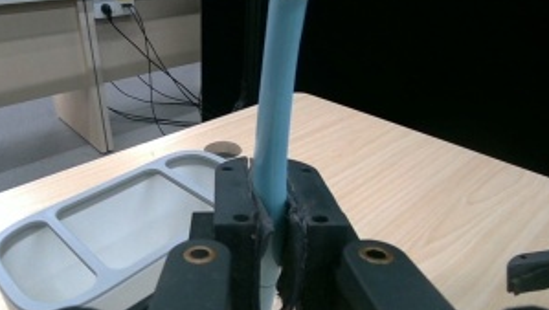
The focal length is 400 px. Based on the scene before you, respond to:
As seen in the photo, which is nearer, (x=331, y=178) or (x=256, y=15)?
(x=331, y=178)

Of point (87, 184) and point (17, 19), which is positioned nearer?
point (87, 184)

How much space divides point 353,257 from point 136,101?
2.28 meters

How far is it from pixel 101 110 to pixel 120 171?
4.519 ft

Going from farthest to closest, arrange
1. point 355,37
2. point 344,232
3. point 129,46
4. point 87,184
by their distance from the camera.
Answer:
point 129,46
point 355,37
point 87,184
point 344,232

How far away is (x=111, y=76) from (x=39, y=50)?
1.008ft

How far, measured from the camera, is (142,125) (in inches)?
79.50

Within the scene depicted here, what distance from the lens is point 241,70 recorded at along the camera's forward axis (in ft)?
5.19

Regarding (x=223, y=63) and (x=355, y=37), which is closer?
(x=355, y=37)

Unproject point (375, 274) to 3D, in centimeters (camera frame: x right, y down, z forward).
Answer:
(1.6, 2.0, 6.7)

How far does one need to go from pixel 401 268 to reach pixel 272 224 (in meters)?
0.03

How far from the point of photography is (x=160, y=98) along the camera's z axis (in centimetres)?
221.1

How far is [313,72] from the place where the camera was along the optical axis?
1.40 meters

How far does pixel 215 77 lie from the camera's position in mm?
1623

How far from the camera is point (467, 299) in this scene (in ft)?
1.08

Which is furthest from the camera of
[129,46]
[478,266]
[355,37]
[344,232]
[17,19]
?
[129,46]

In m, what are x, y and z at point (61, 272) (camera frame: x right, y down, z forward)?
(-0.117, 0.065, 0.206)

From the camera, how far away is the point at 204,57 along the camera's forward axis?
5.206 ft

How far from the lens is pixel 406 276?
0.07 metres

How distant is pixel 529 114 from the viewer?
95.6cm

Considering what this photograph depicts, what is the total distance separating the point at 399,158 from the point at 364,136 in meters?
0.07

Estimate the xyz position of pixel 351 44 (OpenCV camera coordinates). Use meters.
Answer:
(0.231, -0.336, 1.252)

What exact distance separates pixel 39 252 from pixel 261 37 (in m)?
1.35
